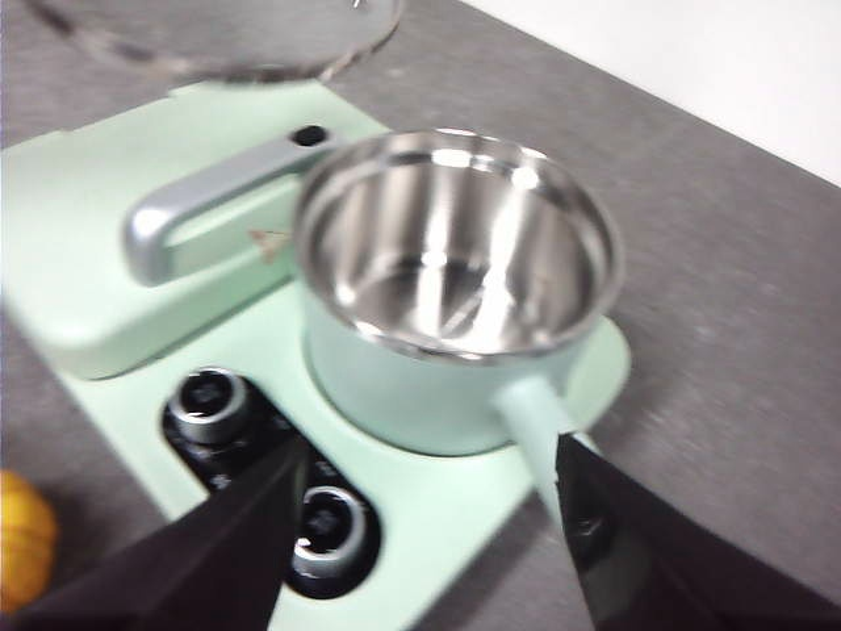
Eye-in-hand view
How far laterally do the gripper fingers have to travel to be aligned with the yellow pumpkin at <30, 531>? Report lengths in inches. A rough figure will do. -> 7 inches left
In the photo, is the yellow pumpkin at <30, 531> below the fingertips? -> yes
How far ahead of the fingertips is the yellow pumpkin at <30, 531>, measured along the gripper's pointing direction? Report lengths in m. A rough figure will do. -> 0.11 meters
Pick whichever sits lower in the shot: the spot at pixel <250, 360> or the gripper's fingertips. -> the gripper's fingertips
